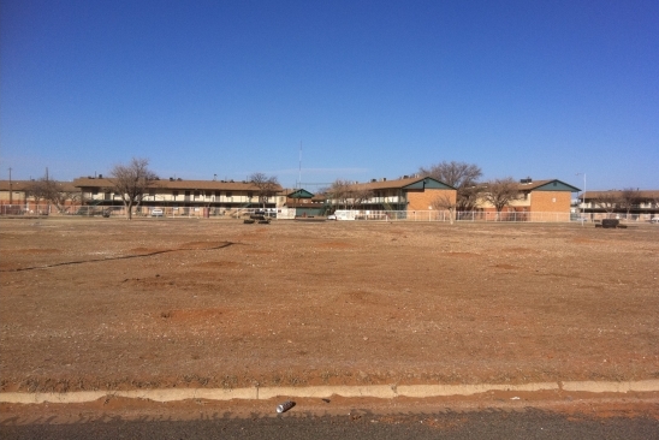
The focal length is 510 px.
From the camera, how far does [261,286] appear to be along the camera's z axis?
44.8 feet

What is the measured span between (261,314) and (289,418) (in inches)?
191

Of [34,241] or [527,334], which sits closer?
[527,334]

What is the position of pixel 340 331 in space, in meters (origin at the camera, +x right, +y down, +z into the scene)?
(0.20, 1.89, 8.71)

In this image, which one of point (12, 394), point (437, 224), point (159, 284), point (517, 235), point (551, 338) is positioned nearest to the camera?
point (12, 394)

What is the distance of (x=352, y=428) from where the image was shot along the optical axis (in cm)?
495

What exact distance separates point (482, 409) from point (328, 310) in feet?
16.9

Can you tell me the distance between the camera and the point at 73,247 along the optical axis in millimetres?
25915

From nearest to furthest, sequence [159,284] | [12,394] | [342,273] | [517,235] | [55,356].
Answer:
[12,394], [55,356], [159,284], [342,273], [517,235]

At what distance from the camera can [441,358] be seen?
7071 millimetres

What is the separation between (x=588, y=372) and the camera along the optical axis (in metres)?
6.55

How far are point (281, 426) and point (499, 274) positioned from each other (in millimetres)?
13230

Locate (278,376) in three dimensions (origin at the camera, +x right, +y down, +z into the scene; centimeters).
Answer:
(-62, 190, 621)

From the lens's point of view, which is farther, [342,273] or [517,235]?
[517,235]

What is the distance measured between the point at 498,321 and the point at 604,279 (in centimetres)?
817

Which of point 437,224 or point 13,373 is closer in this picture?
point 13,373

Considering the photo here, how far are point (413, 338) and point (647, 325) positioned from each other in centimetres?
467

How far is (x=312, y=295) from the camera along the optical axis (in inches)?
482

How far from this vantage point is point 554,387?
612cm

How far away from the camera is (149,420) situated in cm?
517

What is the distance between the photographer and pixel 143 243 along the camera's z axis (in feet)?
95.7

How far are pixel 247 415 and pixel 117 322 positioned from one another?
15.9ft

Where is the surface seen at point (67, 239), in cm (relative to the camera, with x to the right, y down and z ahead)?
(-1559, 119, 3083)
